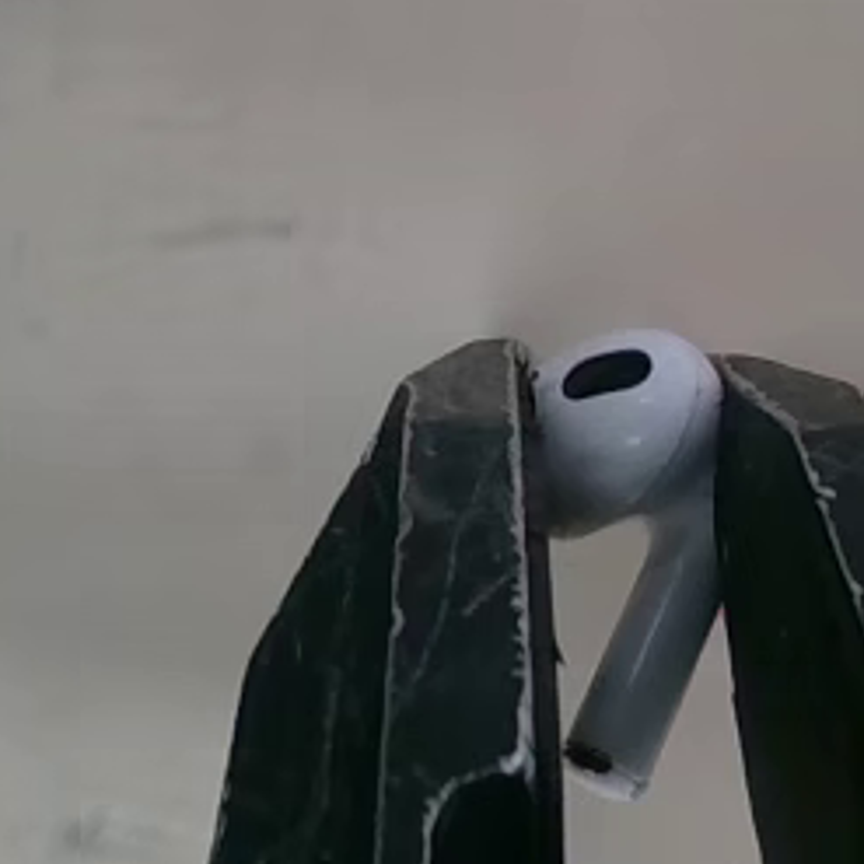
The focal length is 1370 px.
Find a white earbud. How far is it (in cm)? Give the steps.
Pixel: (627, 459)
Edge pixels: (627, 334), (627, 799)
Apparent size = 799 − 334 = 465 px
True size ≈ 3.2 cm
Distance from the camera = focal length × true size ÷ apparent size = 1370 × 3.2 ÷ 465 = 9.4 cm
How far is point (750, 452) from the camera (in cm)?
9.0
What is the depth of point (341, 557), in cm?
7.3
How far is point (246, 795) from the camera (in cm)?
6.0
